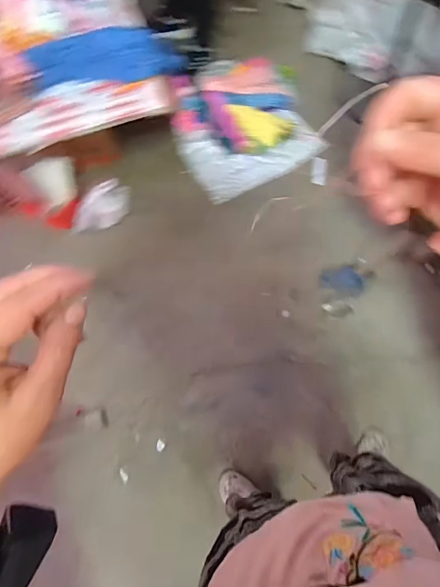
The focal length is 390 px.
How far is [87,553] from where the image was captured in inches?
46.63

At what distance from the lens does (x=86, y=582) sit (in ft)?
3.803

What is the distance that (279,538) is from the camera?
0.394m

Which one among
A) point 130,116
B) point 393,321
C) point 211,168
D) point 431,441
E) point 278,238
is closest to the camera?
point 130,116

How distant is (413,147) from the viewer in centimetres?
17.5

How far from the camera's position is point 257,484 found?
117.3cm

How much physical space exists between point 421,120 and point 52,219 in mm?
1523

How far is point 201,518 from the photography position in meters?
1.171

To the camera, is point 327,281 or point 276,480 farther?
point 327,281

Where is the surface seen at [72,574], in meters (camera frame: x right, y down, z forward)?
(-0.374, 0.730, 1.166)

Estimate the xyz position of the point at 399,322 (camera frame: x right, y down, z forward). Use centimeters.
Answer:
(59.7, 8.5, 122.8)

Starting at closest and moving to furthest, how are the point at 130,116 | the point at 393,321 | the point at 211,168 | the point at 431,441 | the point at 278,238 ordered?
the point at 130,116 < the point at 431,441 < the point at 393,321 < the point at 278,238 < the point at 211,168

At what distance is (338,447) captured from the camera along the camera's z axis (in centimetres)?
116.0

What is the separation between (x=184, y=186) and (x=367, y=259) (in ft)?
2.519

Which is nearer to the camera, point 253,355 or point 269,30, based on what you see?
point 253,355

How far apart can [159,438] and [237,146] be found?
1100 mm

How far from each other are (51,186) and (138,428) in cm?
85.9

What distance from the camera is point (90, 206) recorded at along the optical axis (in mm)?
1341

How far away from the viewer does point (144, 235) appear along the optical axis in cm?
156.1

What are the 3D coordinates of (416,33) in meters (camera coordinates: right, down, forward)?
(0.740, -0.978, 1.288)

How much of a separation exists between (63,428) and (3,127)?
0.833 metres

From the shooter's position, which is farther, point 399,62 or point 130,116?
point 399,62

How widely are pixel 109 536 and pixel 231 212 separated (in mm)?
1074
